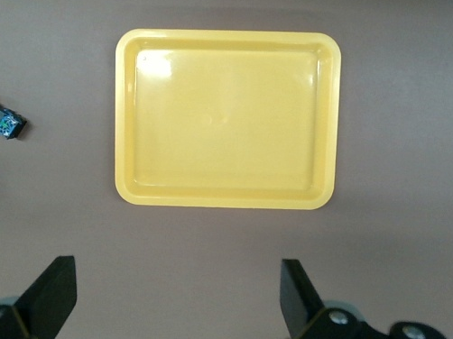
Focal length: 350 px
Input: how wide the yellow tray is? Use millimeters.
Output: 338 millimetres
